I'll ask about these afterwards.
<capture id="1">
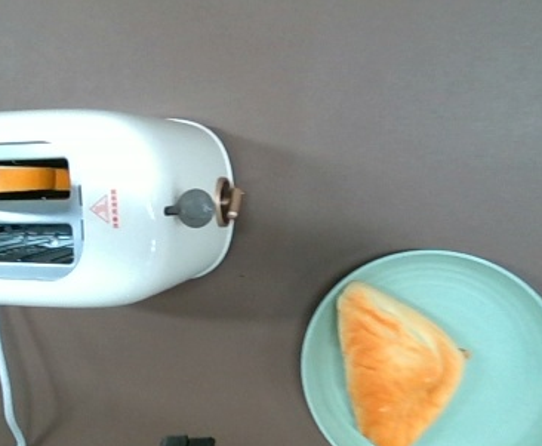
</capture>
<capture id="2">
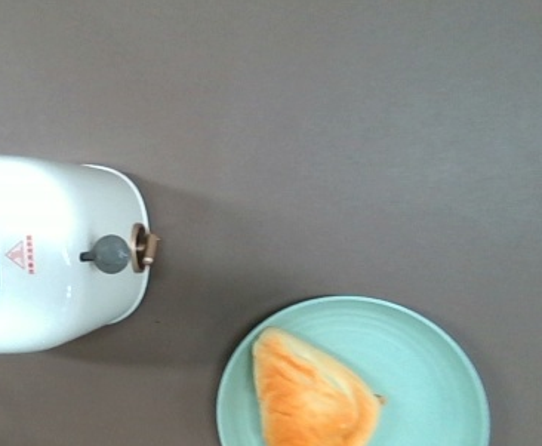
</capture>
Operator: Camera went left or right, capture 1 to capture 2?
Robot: right
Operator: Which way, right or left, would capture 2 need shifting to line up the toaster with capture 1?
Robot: right
